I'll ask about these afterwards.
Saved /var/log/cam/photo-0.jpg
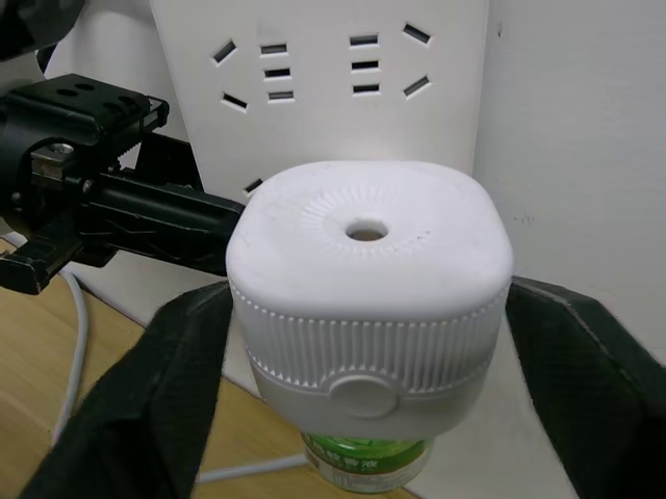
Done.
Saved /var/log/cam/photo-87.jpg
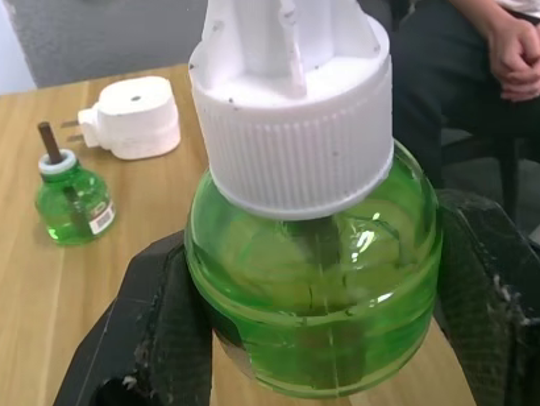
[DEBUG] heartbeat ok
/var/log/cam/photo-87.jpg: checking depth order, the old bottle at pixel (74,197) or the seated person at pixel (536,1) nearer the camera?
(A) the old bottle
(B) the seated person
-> A
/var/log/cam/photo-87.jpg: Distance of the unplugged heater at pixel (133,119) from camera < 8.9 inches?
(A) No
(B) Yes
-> A
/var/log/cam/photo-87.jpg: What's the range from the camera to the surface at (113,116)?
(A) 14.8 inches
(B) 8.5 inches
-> A
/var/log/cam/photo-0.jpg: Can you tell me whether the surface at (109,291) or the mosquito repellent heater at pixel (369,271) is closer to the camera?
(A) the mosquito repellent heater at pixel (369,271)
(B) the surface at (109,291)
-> A
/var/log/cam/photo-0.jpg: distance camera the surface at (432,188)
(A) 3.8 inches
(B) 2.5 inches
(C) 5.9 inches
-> A
